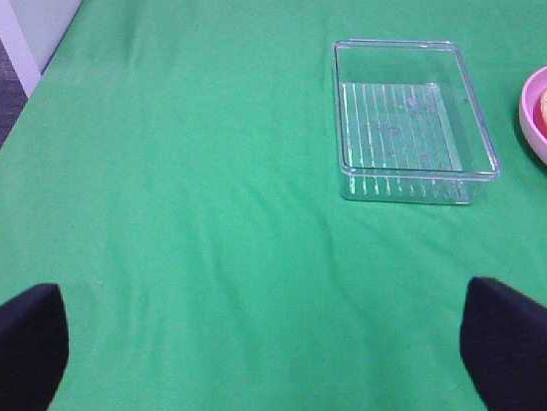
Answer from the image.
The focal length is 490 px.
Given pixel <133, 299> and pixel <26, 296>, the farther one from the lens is pixel <133, 299>.
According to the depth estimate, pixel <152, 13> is 0.646 metres from the camera.
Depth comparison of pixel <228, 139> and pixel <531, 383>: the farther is pixel <228, 139>.
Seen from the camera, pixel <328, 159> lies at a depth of 0.492 metres.
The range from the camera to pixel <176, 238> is 0.429 metres.
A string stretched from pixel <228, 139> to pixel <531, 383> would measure 0.431 metres.
